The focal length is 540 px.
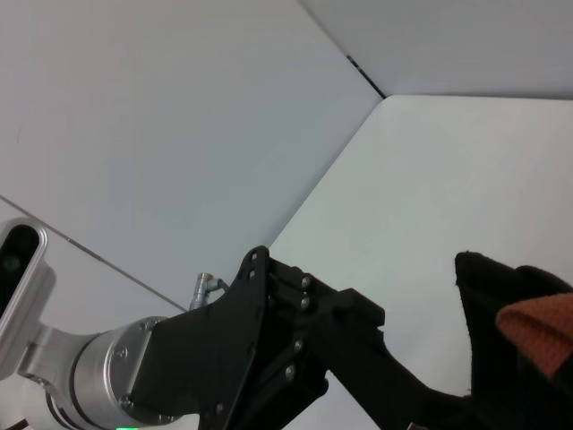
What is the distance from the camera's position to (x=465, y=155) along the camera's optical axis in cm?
55.5

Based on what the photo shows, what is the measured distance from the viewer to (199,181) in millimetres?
679

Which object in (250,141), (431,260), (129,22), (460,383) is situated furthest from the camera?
(250,141)

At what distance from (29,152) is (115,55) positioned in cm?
13.8

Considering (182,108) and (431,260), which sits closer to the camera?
(431,260)

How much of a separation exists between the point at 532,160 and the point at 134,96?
421mm

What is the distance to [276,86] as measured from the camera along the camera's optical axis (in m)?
0.696

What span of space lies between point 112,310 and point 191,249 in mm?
119

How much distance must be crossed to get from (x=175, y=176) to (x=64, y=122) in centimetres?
13.8

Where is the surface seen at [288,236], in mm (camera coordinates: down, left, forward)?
(26, 5, 716)

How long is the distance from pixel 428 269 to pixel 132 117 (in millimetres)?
367

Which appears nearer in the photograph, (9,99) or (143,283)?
(9,99)

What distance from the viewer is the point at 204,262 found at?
70.9cm

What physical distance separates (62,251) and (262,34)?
0.350 meters

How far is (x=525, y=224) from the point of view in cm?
45.1

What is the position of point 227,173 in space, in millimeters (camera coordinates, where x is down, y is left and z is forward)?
(-55, 83, 694)

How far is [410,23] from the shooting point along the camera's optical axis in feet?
1.897

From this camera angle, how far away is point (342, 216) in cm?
64.8

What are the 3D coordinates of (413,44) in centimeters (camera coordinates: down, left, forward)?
(-19.1, -13.4, 60.7)

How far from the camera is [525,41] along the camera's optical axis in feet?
1.591

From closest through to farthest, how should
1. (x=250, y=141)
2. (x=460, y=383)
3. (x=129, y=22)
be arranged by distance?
(x=460, y=383) → (x=129, y=22) → (x=250, y=141)

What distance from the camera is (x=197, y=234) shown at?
2.280 feet
